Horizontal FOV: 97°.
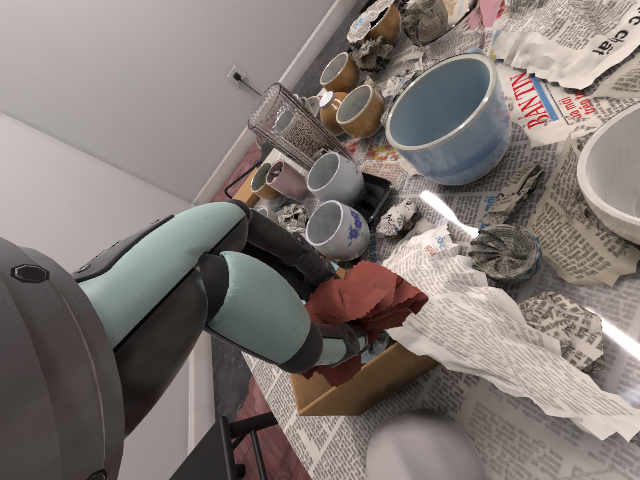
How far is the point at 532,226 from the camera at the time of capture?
233mm

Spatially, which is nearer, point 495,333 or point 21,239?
point 495,333

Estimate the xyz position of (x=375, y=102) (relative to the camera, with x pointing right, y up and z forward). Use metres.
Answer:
(0.076, 0.189, 0.386)

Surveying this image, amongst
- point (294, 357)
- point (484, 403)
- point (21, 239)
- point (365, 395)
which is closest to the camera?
point (294, 357)

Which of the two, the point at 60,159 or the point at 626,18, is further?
the point at 60,159

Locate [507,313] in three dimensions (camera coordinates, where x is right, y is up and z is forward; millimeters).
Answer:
(128, -50, 192)

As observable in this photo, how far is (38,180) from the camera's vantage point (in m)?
1.350

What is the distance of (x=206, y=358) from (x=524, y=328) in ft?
4.366

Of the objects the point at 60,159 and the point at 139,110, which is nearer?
the point at 60,159

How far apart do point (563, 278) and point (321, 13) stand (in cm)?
206.9

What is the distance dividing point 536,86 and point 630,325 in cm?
23.3

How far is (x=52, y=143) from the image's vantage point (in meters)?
1.605

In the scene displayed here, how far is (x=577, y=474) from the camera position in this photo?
0.552ft

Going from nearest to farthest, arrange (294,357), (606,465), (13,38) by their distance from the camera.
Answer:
(294,357) < (606,465) < (13,38)

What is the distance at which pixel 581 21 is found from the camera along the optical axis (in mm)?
257

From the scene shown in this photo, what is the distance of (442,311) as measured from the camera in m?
0.186

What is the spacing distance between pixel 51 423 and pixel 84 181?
2.019m

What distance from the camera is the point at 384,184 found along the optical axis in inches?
14.35

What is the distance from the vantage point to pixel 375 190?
14.84 inches

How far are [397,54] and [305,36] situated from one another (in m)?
1.615

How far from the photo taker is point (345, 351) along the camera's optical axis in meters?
0.113

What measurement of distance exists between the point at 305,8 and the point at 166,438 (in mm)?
2211

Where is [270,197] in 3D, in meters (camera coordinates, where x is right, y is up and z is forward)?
(-0.092, 0.079, 0.521)
